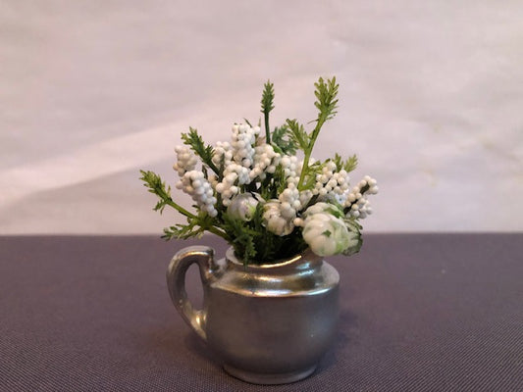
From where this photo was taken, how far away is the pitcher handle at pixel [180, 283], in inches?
About 5.1 in.
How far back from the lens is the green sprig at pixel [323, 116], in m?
0.120 m from the camera.
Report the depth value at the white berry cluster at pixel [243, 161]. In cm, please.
About 12.1 cm.
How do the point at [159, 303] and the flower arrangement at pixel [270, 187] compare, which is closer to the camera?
The flower arrangement at pixel [270, 187] is closest.
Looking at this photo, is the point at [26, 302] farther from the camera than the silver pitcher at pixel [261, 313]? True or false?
True.
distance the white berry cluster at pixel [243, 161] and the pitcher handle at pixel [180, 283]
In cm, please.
It comes to 2.4 cm.
